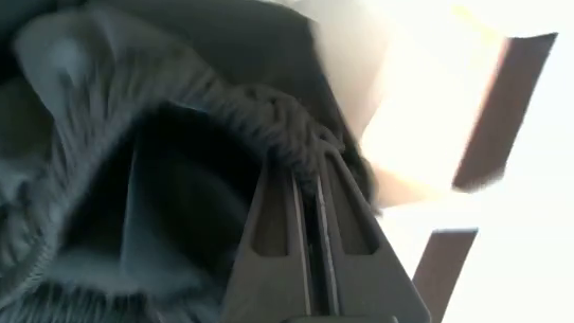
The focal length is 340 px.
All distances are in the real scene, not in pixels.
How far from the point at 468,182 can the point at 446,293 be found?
0.17 metres

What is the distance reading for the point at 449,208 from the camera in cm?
56.2

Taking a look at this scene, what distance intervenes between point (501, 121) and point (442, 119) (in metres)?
0.08

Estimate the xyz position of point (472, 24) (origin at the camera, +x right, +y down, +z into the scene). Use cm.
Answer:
(27.3, -20.1, 51.7)

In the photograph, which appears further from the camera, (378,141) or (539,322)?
(378,141)

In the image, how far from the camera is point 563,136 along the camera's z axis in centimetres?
43.2

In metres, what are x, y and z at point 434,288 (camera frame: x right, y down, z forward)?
(0.230, 0.199, 0.546)

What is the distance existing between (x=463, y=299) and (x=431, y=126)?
10.05 inches

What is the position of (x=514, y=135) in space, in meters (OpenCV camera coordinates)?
(0.318, -0.037, 0.493)

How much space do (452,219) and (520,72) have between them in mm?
237

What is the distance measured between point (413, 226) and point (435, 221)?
0.135 ft

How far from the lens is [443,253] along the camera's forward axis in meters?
0.55

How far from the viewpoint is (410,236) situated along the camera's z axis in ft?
1.88

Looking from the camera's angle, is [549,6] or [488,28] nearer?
[549,6]

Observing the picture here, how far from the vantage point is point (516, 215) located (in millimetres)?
461

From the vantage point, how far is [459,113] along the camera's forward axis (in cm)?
54.4

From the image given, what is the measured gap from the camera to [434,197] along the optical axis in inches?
22.38

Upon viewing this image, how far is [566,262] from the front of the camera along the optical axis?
0.39 meters

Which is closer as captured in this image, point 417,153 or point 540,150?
point 540,150

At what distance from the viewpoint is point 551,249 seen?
409 mm

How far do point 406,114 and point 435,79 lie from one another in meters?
0.07
